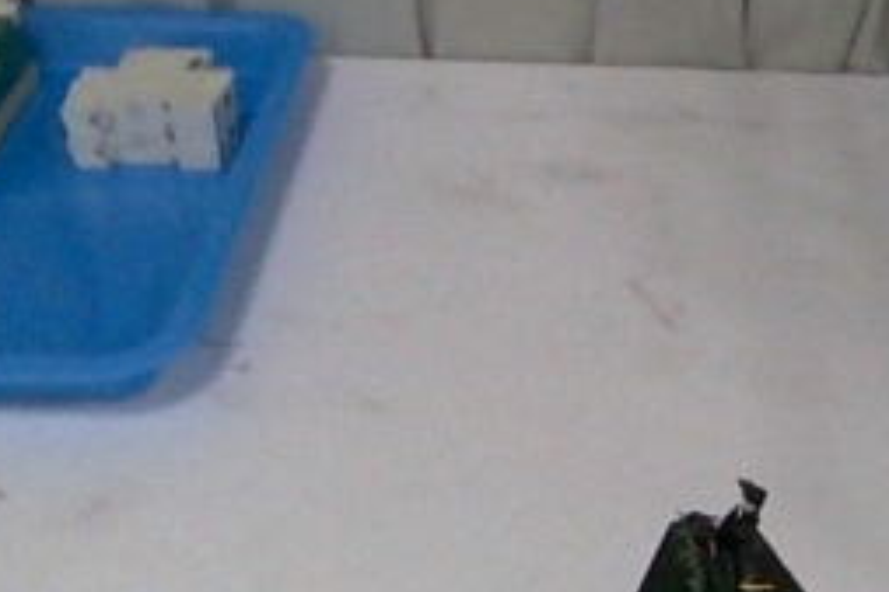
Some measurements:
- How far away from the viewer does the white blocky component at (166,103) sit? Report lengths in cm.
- I'd estimate 66.8 cm.
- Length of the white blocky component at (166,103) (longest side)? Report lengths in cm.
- Roughly 8.2 cm.
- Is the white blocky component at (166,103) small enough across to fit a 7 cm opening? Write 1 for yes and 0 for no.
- 1
